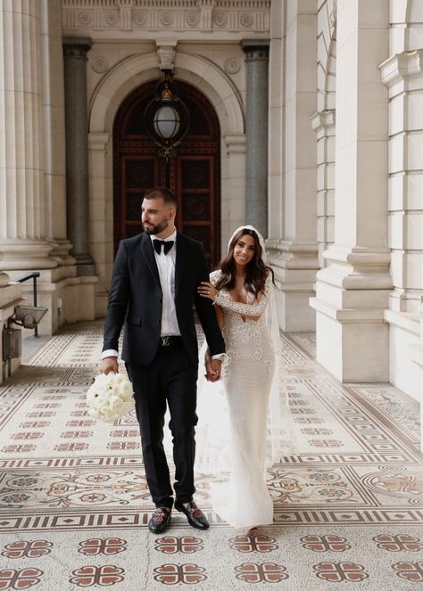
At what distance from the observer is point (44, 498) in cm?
550

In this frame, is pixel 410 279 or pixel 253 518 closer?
pixel 253 518

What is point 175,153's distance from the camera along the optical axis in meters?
17.0

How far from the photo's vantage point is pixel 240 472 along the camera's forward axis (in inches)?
192

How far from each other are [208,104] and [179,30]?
1.56 m

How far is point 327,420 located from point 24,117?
7656 mm

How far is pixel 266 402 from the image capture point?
16.5 feet

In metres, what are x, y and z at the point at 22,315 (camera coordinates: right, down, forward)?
(-2.18, 0.23, 10.04)

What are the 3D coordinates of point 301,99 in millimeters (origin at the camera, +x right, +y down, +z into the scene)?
(1437, -3145, 13898)

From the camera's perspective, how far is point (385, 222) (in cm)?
941

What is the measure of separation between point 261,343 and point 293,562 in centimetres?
127

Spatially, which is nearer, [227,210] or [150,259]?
[150,259]

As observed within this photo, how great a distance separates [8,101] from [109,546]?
9782 millimetres

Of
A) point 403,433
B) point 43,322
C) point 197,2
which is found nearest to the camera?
point 403,433

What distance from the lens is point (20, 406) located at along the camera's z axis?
27.5ft

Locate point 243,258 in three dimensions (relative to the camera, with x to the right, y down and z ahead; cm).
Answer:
(18, -21, 495)

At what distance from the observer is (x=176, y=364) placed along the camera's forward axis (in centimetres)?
479

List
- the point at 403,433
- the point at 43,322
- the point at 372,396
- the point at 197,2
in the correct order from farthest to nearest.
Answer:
the point at 197,2 → the point at 43,322 → the point at 372,396 → the point at 403,433

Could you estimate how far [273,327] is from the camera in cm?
546

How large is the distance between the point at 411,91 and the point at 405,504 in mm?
4958

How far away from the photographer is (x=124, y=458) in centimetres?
650

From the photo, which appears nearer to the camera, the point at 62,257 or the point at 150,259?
the point at 150,259

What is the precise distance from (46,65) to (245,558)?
12.6 meters
